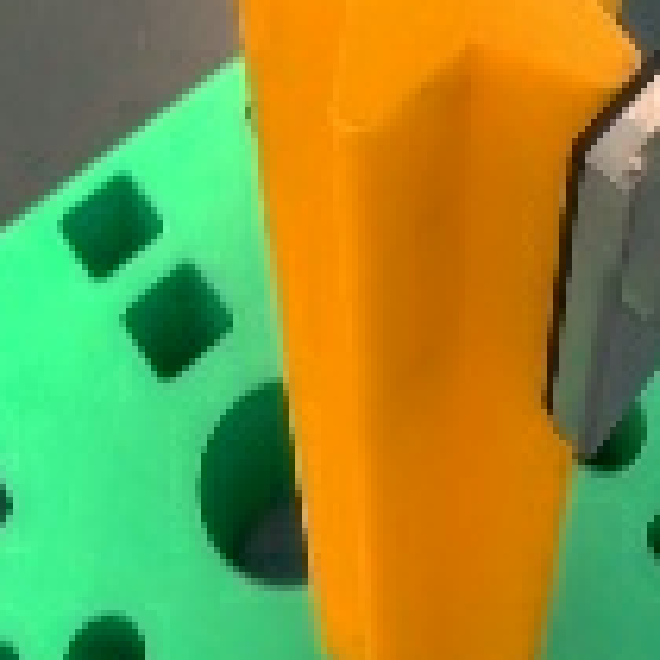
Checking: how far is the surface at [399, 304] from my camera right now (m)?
0.134
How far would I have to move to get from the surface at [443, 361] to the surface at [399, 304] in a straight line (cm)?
1.7
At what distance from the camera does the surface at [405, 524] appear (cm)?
16.4
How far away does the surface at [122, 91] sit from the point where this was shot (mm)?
438
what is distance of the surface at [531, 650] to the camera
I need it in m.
0.186
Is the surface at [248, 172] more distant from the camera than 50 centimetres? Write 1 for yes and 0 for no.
0
